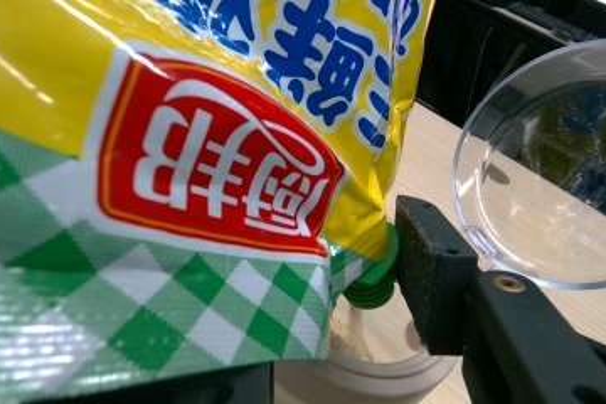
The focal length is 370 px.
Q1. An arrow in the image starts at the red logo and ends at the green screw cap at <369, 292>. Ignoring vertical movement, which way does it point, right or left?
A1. right

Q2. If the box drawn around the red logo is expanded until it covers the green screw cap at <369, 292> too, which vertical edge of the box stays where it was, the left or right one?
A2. left

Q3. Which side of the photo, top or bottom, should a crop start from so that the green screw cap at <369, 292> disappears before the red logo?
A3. bottom

